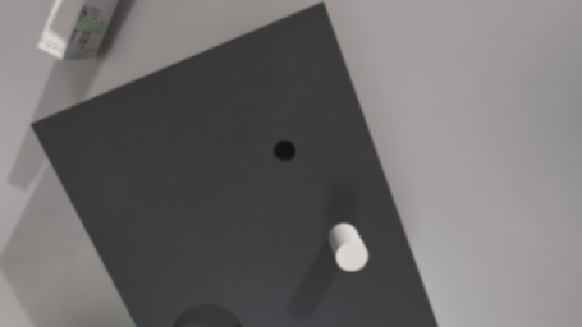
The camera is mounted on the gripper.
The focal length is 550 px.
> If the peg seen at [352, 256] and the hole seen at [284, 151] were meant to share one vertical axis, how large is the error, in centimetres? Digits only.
3.8
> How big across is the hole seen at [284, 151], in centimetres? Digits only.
0.8
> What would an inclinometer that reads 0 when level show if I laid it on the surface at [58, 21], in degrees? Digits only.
0
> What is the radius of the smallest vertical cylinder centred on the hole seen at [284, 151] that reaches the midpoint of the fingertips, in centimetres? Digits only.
3.5
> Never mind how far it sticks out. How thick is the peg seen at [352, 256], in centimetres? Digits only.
1.0
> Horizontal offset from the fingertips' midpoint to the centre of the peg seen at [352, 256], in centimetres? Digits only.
3.2
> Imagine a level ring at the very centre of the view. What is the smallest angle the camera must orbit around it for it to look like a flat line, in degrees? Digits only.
78
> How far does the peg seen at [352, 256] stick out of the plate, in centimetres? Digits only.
1.9
